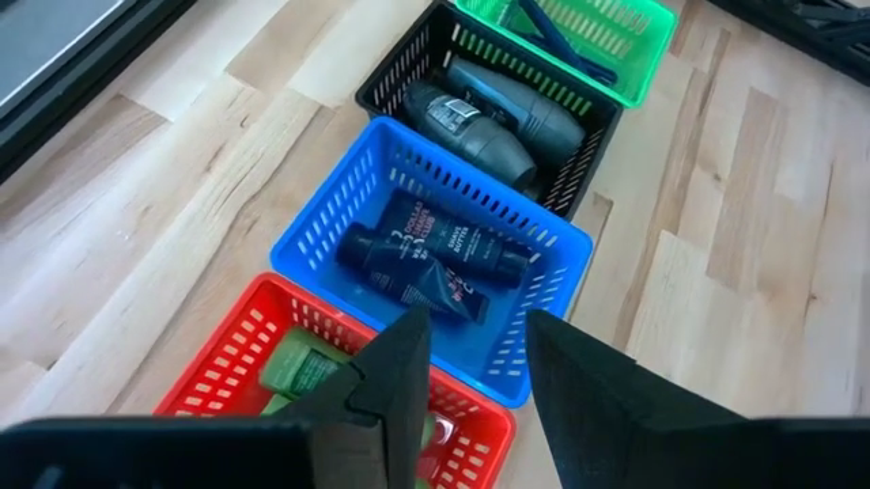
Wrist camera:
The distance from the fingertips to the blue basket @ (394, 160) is 20.0cm.
